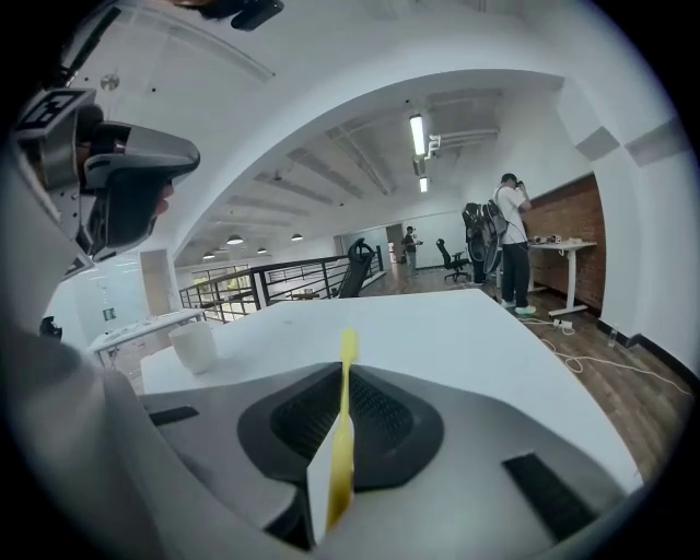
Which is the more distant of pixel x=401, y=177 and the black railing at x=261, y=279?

Pixel x=401, y=177 sits farther back.

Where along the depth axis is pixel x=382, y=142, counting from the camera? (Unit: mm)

Around 2834 mm.

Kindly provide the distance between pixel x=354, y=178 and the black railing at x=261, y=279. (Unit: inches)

approx 161 in

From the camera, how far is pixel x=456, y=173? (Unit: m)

Somewhere near 3.61 m.

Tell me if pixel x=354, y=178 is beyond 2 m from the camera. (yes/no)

Yes

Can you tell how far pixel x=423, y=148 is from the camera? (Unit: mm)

Estimated at 2316 mm.

